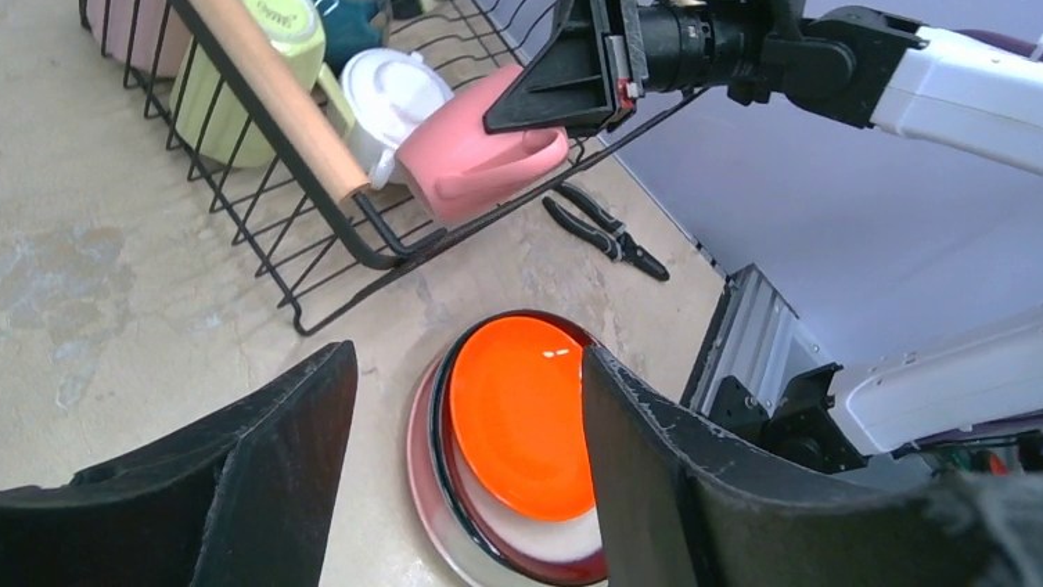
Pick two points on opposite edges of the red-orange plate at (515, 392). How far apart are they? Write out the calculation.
Actual span ~ 14.3 cm
Edge pixels: (511, 318), (526, 515)
Apparent span = sqrt((526 - 511)**2 + (515 - 318)**2) = 198 px
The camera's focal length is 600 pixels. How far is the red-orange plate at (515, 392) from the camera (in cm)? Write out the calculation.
Distance = focal length * actual span / apparent span = 600 * 14.3 / 198 = 43.3 cm
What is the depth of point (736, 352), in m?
0.69
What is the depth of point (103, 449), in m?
0.33
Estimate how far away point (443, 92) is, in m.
0.50
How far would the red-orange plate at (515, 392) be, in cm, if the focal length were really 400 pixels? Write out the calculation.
Distance = focal length * actual span / apparent span = 400 * 14.3 / 198 = 28.9 cm
